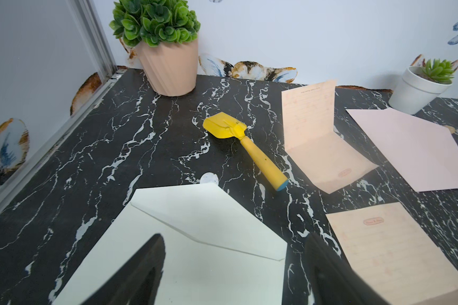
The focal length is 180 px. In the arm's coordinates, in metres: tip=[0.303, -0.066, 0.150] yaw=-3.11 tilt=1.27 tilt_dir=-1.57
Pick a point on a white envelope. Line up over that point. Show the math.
White envelope: pixel (196, 251)
Where the gripper would land: (221, 290)
Gap right in the picture ≈ -0.033 m
Gap up in the picture ≈ 0.036 m
Picture right, in the arm's axes = (cos(yaw), sin(yaw)) = (cos(-3.11), sin(-3.11)) = (-1.000, -0.032)
Picture up, in the arm's axes = (-sin(yaw), cos(yaw)) = (0.032, -1.000)
Move = gap right × picture right + gap up × picture up = -0.033 × (-1.000, -0.032) + 0.036 × (0.032, -1.000) = (0.034, -0.035) m
Target = tip + move = (0.303, -0.066) + (0.034, -0.035) = (0.337, -0.101) m
Distance to move = √(0.034² + (-0.035)²) = 0.049 m
Lined up already (within 0.02 m)? 0.049 ≥ 0.02, so no
